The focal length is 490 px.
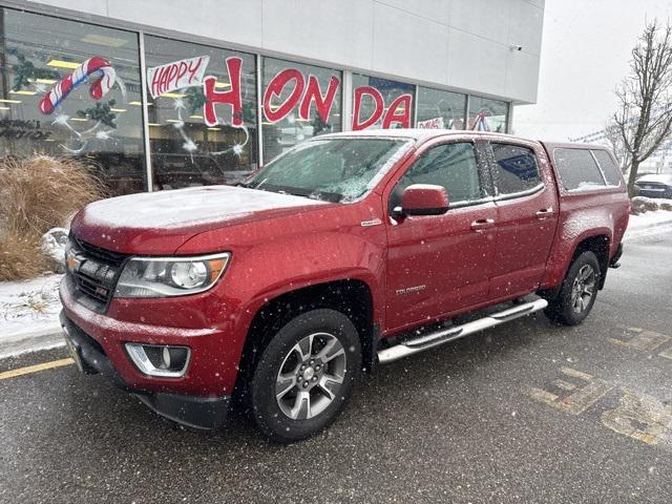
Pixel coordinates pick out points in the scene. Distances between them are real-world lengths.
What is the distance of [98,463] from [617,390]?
3.45m

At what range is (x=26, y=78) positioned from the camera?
7.80 m

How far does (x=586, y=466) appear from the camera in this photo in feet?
8.75

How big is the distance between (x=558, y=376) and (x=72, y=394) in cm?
351

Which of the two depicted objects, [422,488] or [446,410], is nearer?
[422,488]

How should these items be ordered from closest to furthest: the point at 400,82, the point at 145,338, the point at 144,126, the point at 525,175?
1. the point at 145,338
2. the point at 525,175
3. the point at 144,126
4. the point at 400,82

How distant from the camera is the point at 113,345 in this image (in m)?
2.40

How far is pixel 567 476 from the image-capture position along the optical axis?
2.58 meters

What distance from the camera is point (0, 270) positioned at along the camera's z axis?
5.27 meters

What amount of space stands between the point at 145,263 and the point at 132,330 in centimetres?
33

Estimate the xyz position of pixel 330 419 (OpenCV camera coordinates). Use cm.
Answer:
(-3, 100, 294)

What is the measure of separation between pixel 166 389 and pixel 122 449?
0.62 meters

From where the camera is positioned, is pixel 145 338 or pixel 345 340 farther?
pixel 345 340

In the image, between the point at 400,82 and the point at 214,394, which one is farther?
the point at 400,82

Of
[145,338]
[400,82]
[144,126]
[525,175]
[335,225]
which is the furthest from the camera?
[400,82]

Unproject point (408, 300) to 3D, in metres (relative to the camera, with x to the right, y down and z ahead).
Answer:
(0.48, 0.32, 3.24)

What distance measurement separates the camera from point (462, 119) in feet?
50.2

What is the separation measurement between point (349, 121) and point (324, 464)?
34.5 feet

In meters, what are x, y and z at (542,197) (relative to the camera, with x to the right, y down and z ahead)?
(1.76, -0.46, 4.20)

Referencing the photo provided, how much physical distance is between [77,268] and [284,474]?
1.61 metres

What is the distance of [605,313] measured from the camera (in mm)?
5480

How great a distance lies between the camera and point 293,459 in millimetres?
2672

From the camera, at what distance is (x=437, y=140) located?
3504mm
